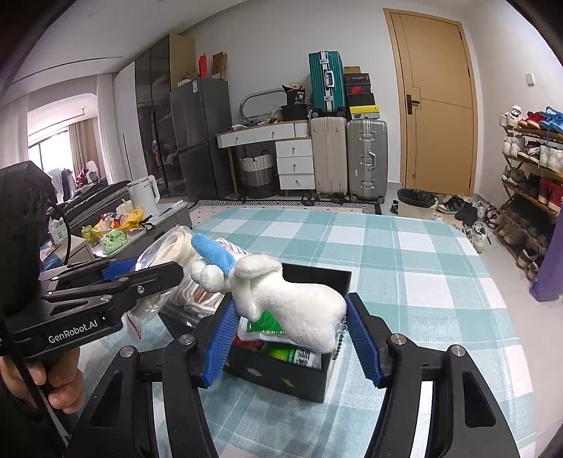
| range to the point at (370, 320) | 9.0 cm |
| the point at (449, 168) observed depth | 177.8 cm |
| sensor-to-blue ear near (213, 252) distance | 11.9 cm |
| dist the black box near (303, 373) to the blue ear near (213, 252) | 10.6 cm |
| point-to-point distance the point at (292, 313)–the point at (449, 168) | 253.6 cm |
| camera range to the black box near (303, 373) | 13.8 cm |
